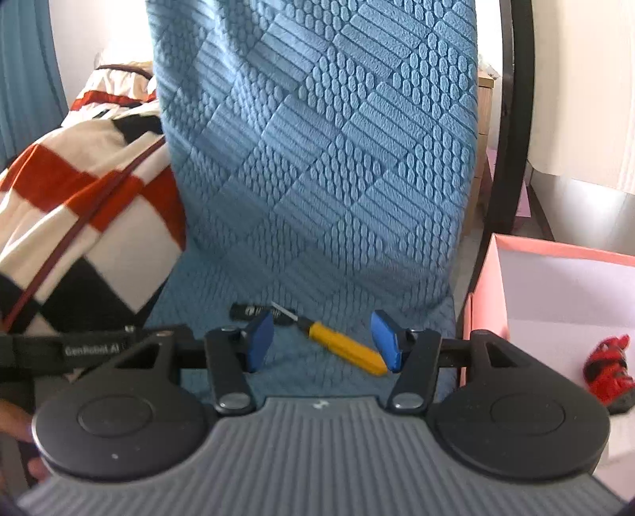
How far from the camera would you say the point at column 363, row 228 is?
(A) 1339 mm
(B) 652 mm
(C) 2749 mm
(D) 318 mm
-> (D)
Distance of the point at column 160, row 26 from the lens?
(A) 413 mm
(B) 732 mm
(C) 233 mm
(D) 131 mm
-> (C)
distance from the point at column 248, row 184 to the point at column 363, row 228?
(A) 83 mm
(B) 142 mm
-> (B)
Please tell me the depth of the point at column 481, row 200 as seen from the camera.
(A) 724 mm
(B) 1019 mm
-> (B)
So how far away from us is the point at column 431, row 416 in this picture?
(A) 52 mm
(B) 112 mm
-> (A)
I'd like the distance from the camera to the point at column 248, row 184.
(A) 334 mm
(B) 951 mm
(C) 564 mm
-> (A)
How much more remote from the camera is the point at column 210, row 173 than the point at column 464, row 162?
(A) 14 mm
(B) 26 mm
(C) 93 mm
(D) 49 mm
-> (C)
